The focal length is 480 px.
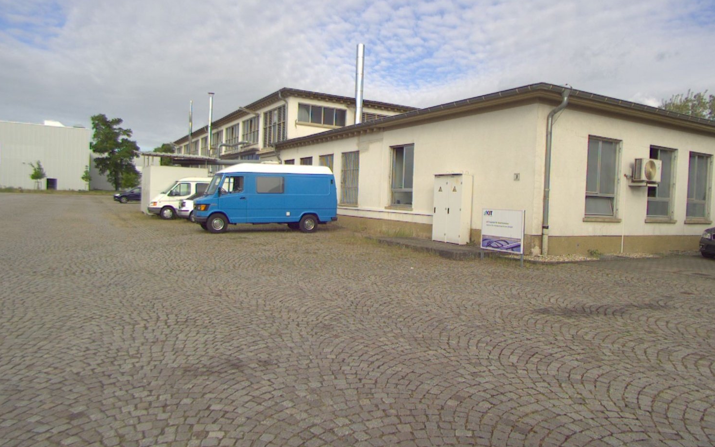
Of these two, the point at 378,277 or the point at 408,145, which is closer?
the point at 378,277

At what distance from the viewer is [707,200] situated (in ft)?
55.8

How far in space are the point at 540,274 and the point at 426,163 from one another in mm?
7277

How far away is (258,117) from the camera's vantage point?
32.6m

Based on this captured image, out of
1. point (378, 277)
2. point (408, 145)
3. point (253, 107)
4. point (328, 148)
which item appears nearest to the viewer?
point (378, 277)

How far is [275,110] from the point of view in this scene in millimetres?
30101

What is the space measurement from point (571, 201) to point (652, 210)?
4.40m

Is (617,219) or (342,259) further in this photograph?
(617,219)

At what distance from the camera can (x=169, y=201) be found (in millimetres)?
23646

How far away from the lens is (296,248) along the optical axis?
12037mm

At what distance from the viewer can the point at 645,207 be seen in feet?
50.4

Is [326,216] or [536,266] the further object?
[326,216]

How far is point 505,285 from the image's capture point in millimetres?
8288

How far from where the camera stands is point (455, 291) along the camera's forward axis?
25.3 feet

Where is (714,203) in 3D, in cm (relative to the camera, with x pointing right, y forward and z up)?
(1294, 1727, 70)

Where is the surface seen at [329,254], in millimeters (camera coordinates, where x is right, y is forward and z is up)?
(-663, 11434, -724)

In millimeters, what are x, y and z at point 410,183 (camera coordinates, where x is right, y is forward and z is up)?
(1887, 16789, 1358)

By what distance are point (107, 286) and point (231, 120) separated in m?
33.6

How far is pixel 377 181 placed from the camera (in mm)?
18789

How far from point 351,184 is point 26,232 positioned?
466 inches

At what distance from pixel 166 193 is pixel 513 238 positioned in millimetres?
18176

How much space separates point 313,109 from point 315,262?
2062 centimetres

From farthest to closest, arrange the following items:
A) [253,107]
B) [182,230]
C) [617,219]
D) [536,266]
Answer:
[253,107], [182,230], [617,219], [536,266]
